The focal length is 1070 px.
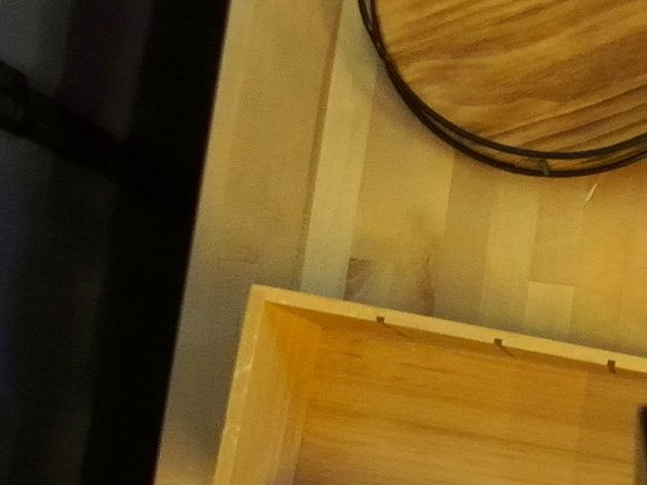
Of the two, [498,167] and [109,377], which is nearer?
[498,167]

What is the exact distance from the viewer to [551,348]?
55.2cm

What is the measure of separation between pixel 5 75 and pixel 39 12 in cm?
6.9

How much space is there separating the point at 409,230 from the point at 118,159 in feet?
1.102

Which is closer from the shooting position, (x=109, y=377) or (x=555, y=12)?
(x=555, y=12)

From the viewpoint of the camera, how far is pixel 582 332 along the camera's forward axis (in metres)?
0.626

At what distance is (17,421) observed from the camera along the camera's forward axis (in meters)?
0.807

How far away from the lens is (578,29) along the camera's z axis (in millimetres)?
640

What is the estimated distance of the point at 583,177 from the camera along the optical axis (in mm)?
646

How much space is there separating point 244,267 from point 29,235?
20.0 centimetres

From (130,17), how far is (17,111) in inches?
7.12

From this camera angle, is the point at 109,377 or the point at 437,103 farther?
the point at 109,377

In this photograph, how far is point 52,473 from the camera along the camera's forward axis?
84.5 cm

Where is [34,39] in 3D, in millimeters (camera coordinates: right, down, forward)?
(-197, -140, 840)

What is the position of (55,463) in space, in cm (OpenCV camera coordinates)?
(-19.6, 16.8, 84.9)

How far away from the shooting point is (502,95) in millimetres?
644

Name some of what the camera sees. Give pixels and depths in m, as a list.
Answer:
- narrow box (453,431): 0.628 m

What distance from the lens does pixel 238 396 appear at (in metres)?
0.557
